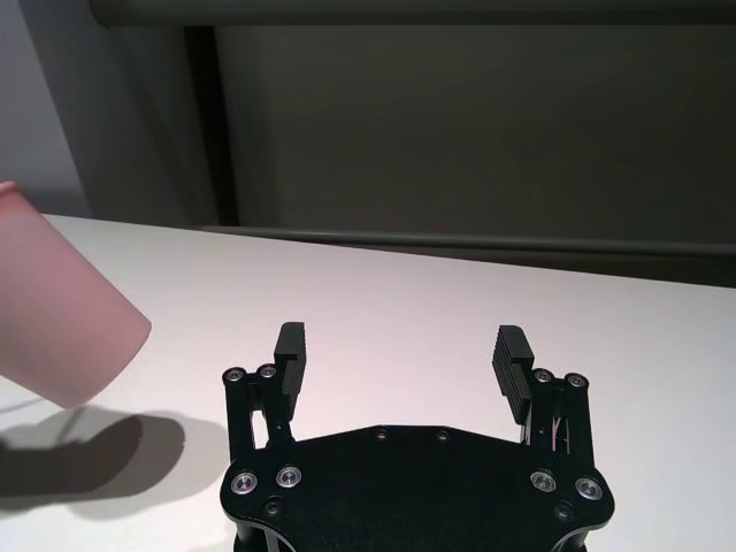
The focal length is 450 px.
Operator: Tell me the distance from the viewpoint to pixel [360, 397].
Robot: 0.298 m
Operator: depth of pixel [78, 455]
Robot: 0.258 m
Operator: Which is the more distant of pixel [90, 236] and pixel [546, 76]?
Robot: pixel [546, 76]
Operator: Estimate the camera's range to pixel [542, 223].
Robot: 0.936 m
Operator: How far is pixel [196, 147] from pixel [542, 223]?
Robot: 0.725 m
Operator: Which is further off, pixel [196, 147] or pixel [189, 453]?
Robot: pixel [196, 147]
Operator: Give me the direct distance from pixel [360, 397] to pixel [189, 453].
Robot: 0.108 m
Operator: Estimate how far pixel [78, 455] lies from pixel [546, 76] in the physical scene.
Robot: 0.851 m
